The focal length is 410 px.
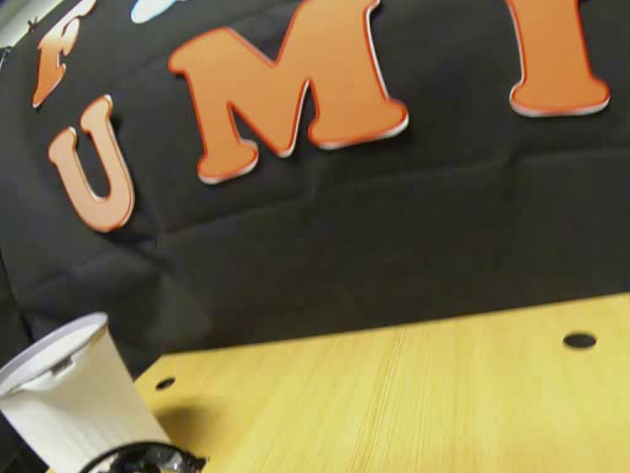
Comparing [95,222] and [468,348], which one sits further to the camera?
[95,222]

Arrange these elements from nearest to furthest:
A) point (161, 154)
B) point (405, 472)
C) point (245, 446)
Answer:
point (405, 472) → point (245, 446) → point (161, 154)

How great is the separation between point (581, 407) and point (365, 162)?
1.605ft

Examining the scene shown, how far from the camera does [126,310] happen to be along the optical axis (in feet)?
2.925

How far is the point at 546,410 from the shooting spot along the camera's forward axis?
35.9 centimetres

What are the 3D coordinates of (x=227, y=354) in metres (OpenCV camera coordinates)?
(-0.193, 0.265, 0.817)

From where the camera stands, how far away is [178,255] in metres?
0.779

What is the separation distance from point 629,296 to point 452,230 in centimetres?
35.7

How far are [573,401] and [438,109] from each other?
49.3 cm

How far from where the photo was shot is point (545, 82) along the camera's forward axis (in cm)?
51.6

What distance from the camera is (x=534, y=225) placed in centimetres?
59.0

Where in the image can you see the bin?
[69, 401]

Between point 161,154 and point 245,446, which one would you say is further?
point 161,154

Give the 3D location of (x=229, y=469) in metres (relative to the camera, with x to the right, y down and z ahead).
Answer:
(-0.124, 0.306, 0.418)

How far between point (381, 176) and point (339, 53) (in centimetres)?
23.5

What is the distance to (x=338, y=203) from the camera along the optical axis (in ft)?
2.157

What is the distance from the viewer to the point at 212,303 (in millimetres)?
807

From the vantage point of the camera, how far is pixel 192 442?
0.510 metres
